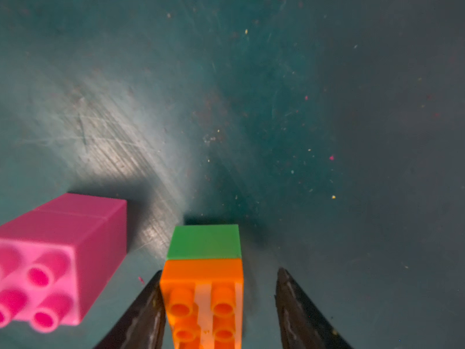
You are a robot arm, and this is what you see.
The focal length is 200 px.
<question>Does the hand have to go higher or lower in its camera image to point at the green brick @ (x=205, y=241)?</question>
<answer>Up</answer>
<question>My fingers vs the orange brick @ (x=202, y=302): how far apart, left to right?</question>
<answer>Left by 0.005m</answer>
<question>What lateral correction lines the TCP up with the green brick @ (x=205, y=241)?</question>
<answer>Left by 0.004m</answer>
